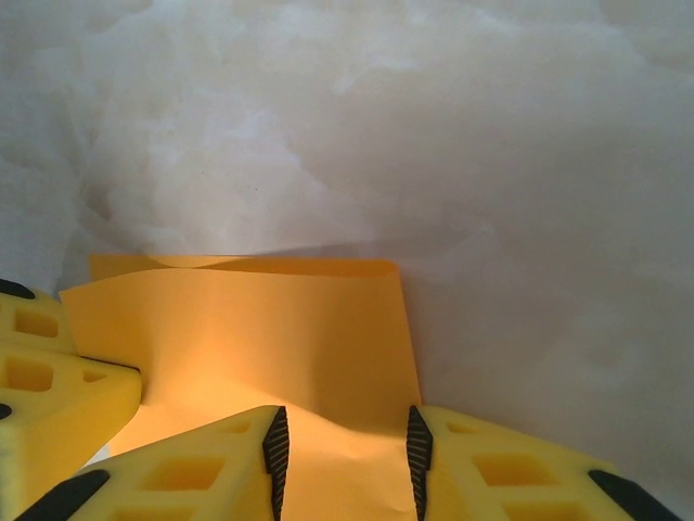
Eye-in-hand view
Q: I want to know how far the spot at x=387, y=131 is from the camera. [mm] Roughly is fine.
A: Roughly 87 mm
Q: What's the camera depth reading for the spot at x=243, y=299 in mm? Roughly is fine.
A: Roughly 106 mm
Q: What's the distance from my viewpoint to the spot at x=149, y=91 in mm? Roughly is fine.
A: Roughly 109 mm
